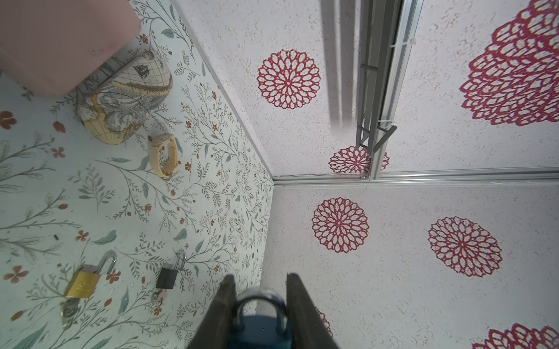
depth at the blue padlock at pixel (x=260, y=329) ... 6.4 cm
the brass padlock at pixel (x=83, y=282)–the blue padlock at pixel (x=260, y=329) distance ... 27.2 cm
lens-to-pixel (x=225, y=325) distance ... 6.0 cm
3D distance between pixel (x=225, y=325) and pixel (x=369, y=137) ... 49.5 cm
the brass padlock at pixel (x=83, y=282) range from camera ... 22.6 cm
